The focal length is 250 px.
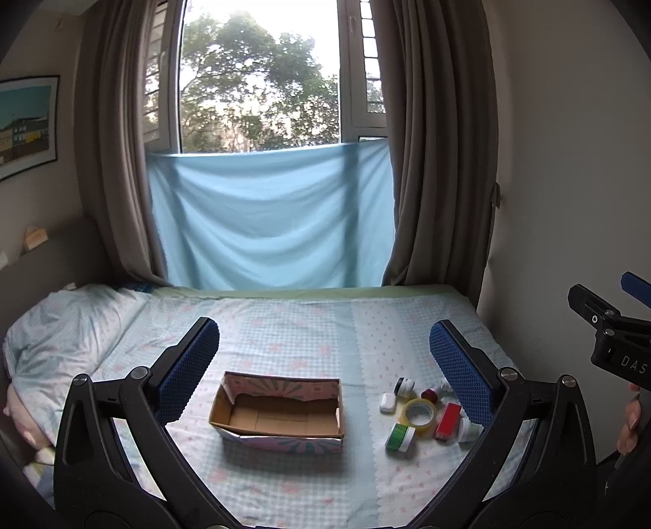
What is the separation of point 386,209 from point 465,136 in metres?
0.513

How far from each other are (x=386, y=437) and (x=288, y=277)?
956mm

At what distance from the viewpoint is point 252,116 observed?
1036 mm

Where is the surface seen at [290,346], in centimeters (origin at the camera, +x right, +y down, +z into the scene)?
(-11.8, 32.8, 79.9)

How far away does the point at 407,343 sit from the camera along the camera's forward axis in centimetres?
77.9

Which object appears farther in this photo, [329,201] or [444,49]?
[329,201]

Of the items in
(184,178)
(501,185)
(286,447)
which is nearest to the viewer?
(286,447)

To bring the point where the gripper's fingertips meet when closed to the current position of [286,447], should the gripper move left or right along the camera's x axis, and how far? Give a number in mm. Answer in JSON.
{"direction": "left", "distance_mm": 90}

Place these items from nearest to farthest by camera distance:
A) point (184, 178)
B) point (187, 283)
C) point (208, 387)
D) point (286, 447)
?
point (286, 447) < point (208, 387) < point (184, 178) < point (187, 283)

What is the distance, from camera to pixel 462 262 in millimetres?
1074

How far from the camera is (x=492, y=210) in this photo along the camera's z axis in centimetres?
89.1

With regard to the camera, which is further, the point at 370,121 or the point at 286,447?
the point at 370,121

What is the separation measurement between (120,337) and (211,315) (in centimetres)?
44.6

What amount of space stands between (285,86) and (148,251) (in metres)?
1.074

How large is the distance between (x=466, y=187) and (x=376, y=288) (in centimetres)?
59.2

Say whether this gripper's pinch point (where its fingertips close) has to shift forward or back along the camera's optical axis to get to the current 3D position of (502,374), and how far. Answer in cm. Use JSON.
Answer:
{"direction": "back", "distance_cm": 6.6}

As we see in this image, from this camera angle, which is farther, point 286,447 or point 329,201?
point 329,201

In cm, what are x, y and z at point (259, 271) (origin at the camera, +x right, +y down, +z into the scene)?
(-35.0, 12.0, 130.0)

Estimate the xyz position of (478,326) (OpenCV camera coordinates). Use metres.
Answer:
(0.591, 0.301, 0.806)

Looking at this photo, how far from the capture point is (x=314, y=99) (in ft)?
3.317

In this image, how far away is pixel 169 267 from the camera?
130.7 centimetres

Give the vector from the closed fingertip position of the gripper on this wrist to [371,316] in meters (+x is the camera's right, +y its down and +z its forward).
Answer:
(0.174, 0.222, 0.786)

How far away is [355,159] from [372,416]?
3.294 ft

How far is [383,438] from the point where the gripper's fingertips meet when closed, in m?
0.580

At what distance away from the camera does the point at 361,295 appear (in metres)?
1.044

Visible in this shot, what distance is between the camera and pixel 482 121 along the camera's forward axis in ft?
2.577

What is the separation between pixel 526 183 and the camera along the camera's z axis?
2.314ft
